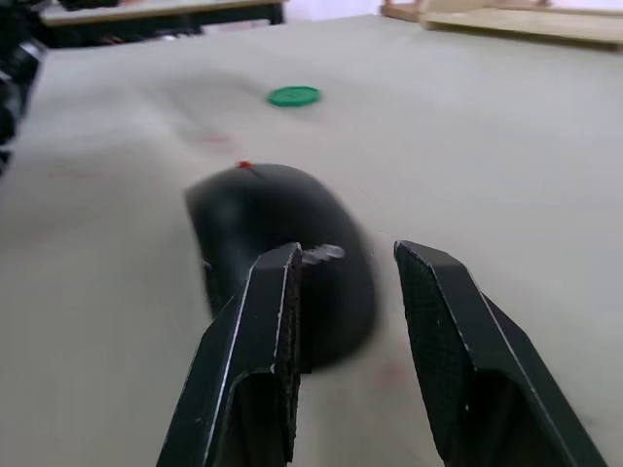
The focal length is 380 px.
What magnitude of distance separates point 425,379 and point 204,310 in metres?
0.10

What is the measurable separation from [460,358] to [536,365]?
0.45 inches

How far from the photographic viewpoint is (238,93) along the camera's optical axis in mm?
375

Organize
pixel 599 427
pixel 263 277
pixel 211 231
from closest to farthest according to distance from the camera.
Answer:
1. pixel 263 277
2. pixel 599 427
3. pixel 211 231

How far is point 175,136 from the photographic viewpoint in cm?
28.8

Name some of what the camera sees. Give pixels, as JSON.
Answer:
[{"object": "mouse cover", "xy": [280, 240]}]

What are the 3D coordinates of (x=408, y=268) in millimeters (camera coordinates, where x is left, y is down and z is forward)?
(-22, 9, 90)

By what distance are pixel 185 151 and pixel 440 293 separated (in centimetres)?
23.5

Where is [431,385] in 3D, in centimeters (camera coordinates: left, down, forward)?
(-2.3, 2.9, 7.3)

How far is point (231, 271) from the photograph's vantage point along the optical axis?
0.13 meters

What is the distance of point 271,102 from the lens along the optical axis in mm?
343

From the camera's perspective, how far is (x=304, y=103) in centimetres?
33.4

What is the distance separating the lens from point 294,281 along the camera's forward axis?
80 mm

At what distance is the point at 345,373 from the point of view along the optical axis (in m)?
0.11

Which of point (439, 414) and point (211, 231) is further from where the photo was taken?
point (211, 231)

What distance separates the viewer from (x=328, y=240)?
0.446 feet
